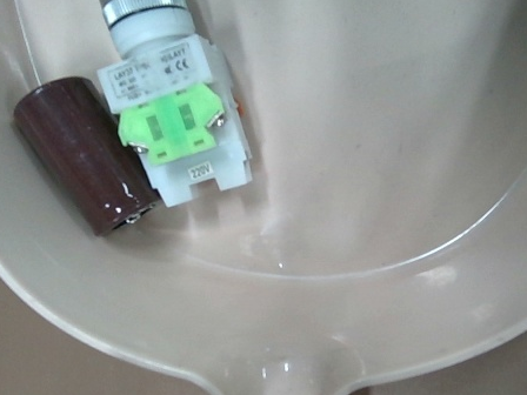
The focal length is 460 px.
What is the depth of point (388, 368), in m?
0.135
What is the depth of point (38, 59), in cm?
16.1
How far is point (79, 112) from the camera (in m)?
0.152
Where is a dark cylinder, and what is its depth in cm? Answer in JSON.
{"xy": [61, 116], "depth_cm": 15.0}
